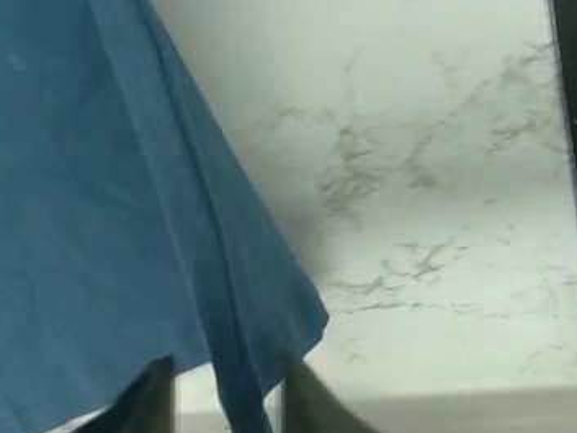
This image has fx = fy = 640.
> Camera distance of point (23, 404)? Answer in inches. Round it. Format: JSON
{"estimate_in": 14}
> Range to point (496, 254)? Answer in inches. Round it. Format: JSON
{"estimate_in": 10}
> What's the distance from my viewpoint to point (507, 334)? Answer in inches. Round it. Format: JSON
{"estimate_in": 10}
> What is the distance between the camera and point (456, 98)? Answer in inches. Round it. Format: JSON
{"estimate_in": 9}
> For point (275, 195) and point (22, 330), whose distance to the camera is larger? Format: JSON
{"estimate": "point (22, 330)"}
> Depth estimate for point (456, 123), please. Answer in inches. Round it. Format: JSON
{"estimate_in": 9}
